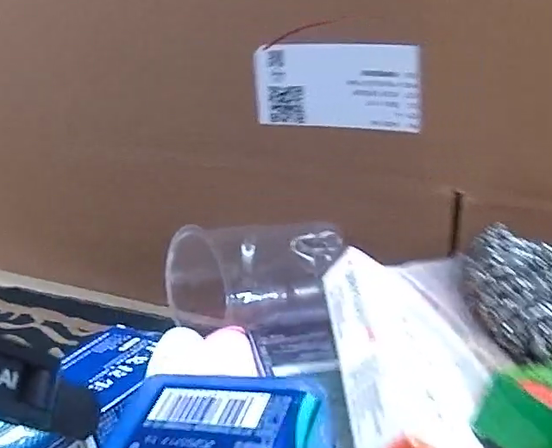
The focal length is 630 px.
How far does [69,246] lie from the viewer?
37.5 cm

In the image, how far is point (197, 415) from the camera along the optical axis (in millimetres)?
125

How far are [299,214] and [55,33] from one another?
17.1cm

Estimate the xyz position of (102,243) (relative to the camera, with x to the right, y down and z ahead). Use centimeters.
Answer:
(-10.0, 1.0, 36.3)

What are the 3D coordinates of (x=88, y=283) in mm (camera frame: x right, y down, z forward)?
(-112, 34, 374)

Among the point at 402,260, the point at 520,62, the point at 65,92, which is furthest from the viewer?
the point at 65,92

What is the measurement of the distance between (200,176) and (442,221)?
0.403 ft

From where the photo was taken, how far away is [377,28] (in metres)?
0.27

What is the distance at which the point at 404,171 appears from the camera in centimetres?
28.7

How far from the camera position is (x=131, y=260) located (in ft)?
1.17

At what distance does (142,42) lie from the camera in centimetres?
31.9

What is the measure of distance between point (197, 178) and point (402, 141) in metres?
0.11

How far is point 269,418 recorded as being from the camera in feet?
0.40

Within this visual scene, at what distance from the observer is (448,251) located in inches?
11.34

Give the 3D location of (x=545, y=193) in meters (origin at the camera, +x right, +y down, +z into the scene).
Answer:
(0.117, -0.017, 0.264)

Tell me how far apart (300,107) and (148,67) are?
84 millimetres

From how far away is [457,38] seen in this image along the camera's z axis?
26.1 centimetres

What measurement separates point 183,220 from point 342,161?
9.4 centimetres

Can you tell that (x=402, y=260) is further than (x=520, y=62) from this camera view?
Yes

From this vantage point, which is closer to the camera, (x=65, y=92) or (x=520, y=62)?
(x=520, y=62)

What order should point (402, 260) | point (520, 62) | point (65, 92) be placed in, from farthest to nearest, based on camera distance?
point (65, 92) → point (402, 260) → point (520, 62)

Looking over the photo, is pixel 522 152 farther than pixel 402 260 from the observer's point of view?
No

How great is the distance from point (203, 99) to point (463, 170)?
12.9cm
